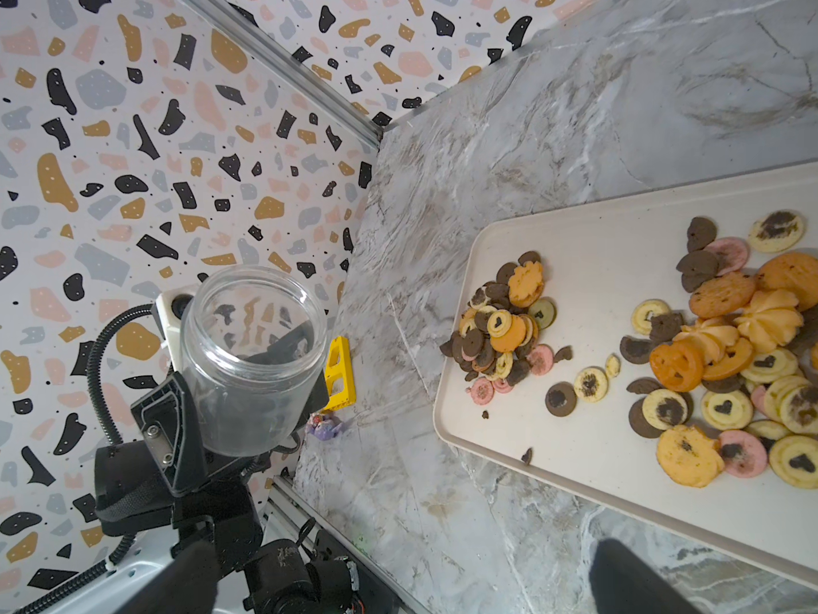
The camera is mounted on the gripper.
Is the jar at (252, 358) still farther away than 30 cm along the line the tool tip is pointing?
(1) Yes
(2) No
-> 2
sideways offset the jar at (252, 358) vs gripper
(1) right: 9.0 cm
(2) left: 9.0 cm
-> 2
